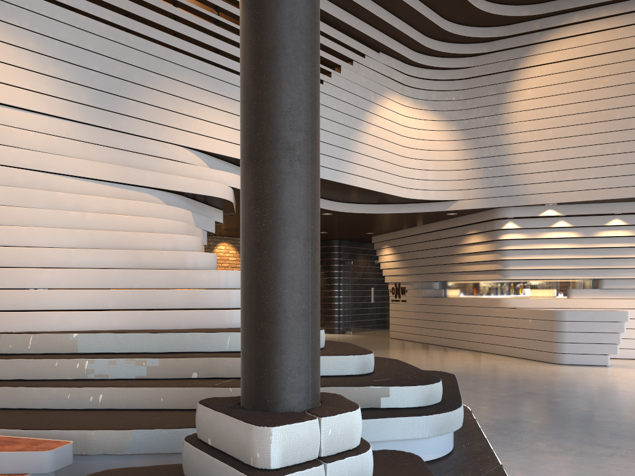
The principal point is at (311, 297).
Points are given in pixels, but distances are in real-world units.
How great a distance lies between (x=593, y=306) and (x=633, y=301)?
2.13 feet

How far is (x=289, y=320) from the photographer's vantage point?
2408 mm

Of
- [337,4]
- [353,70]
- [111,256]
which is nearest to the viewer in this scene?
[111,256]

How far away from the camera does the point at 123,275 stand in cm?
480

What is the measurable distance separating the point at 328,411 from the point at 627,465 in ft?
8.84

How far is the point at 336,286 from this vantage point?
1557 cm

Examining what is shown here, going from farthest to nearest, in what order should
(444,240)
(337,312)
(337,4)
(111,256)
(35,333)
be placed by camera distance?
(337,312), (444,240), (337,4), (111,256), (35,333)

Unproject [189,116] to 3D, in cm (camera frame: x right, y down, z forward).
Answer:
(-139, -206, 624)

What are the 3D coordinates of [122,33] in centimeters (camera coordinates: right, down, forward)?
(-194, -271, 562)

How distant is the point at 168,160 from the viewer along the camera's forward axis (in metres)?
6.05

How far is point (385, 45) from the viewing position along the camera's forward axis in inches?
350

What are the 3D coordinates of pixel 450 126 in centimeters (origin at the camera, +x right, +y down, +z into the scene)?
(252, -310, 990)

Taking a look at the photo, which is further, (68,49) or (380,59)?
(380,59)

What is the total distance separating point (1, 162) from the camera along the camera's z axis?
4.76 m

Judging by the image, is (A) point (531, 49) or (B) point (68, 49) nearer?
(B) point (68, 49)

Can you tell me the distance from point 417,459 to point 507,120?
8.19m

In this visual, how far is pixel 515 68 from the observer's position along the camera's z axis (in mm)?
9375

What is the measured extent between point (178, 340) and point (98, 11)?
3.50 metres

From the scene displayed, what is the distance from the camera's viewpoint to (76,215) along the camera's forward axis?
5.04 metres

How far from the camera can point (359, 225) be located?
40.2 ft

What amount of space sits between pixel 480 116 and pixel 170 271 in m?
7.08

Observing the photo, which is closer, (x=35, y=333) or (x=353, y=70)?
(x=35, y=333)

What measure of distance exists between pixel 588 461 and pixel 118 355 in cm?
363
